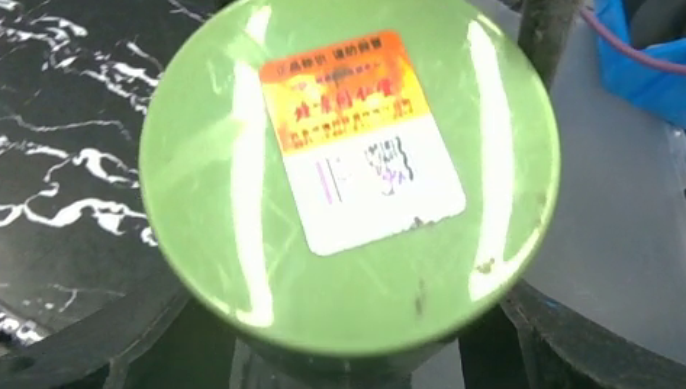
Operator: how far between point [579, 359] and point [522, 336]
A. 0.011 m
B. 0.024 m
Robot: A
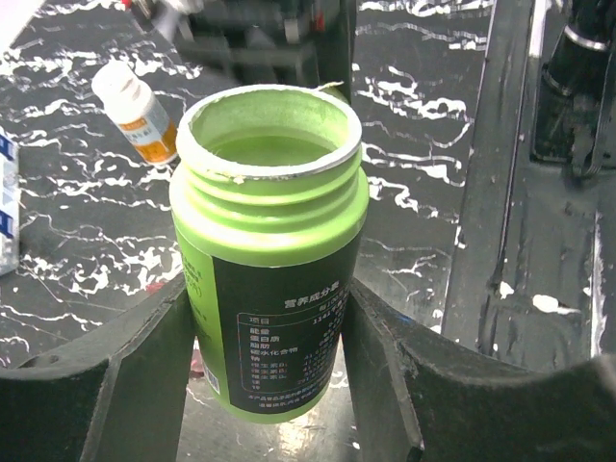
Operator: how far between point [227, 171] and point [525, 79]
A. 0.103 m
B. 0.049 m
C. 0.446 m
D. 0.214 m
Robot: C
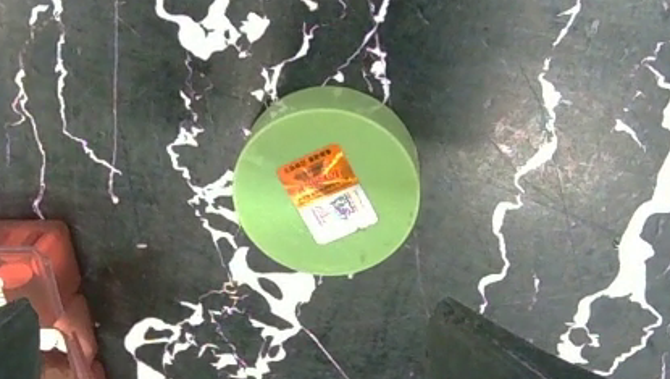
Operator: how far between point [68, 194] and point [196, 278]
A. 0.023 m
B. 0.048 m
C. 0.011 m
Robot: B
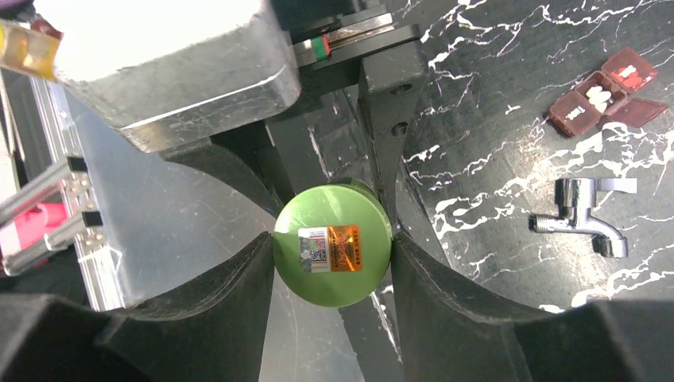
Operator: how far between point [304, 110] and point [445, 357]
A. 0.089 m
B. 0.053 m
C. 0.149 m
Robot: C
